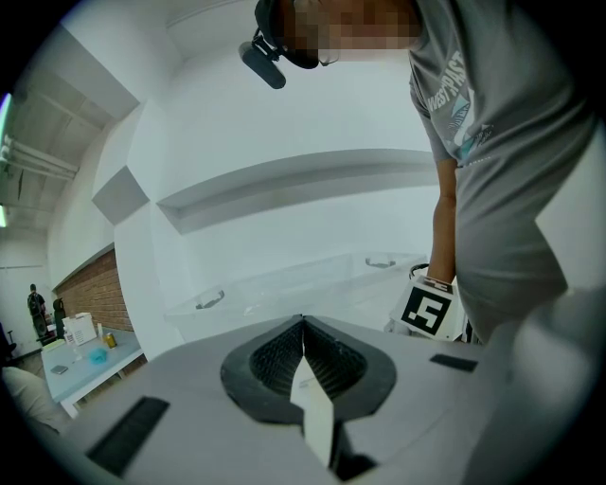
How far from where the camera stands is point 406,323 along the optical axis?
154 mm

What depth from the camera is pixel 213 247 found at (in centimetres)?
64.4

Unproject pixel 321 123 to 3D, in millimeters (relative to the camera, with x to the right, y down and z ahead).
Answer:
(72, -500, 492)

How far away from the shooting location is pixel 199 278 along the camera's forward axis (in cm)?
63.7

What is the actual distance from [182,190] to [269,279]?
56.3cm

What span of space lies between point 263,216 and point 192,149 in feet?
1.50

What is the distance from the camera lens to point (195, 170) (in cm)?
47.4

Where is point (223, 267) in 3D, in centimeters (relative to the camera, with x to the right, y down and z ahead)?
(-39.8, 12.1, 65.1)

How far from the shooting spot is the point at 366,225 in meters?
0.70

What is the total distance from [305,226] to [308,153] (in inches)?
12.66

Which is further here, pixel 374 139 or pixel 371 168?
pixel 371 168

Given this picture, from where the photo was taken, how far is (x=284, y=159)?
1.656 feet

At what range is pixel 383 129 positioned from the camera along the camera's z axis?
0.51 metres

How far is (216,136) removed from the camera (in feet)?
1.53

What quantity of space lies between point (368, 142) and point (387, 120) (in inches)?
8.27

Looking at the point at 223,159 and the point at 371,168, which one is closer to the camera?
the point at 223,159

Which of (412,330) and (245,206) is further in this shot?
(245,206)

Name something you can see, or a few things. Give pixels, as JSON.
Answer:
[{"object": "clear basket", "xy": [283, 283]}]
